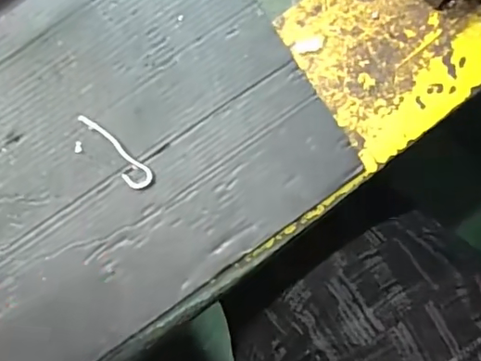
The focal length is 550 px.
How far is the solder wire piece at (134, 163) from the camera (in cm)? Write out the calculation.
Edges: (77, 118), (152, 184)
Actual size ≈ 4.8 cm
Apparent size = sqrt((152 - 77)^2 + (184 - 118)^2) = 100 px
Distance = focal length * actual size / apparent size = 550 * 4.8 / 100 = 26.4 cm
